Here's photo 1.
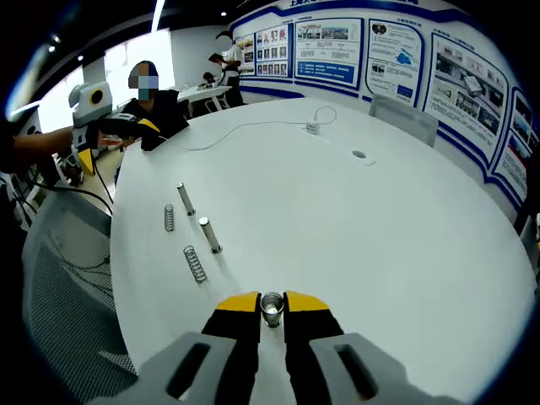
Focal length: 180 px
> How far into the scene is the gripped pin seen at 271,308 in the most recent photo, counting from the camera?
11.0 centimetres
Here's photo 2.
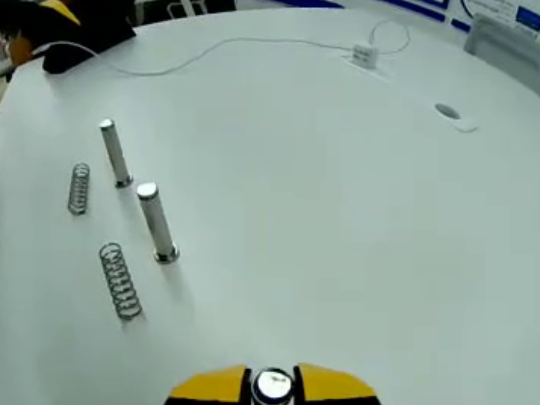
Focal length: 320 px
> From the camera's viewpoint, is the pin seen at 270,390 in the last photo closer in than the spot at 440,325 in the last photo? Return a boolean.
true
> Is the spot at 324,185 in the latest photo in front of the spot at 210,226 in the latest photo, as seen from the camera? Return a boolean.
false
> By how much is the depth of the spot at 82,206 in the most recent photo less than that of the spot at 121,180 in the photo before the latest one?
14.6 centimetres
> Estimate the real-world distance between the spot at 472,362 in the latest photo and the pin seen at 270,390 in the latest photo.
13.8 centimetres
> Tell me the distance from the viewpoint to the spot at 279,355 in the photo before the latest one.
13.3 centimetres
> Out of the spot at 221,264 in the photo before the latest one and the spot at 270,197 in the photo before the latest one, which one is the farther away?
the spot at 270,197 in the photo before the latest one
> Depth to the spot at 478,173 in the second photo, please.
29.6 centimetres
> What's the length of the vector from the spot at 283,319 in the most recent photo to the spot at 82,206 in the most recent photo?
17.6 centimetres
